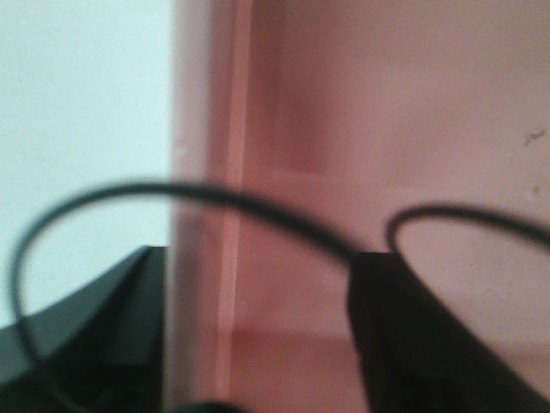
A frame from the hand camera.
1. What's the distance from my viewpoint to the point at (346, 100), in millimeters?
184 millimeters
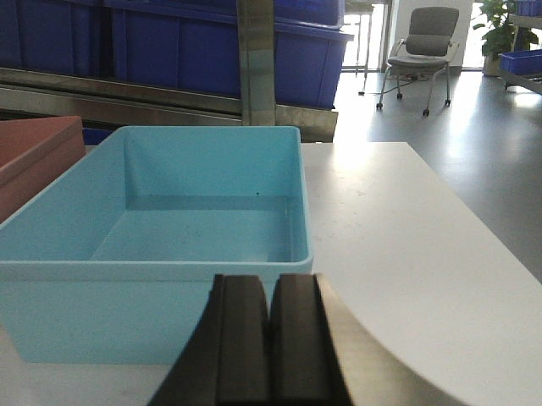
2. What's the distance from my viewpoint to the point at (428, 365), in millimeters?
341 millimeters
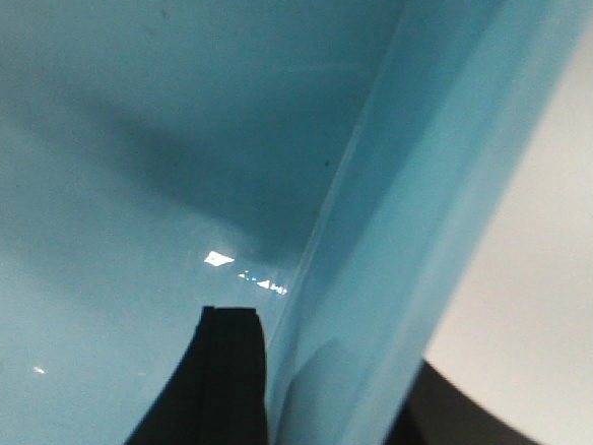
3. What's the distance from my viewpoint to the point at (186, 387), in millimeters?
84 millimeters
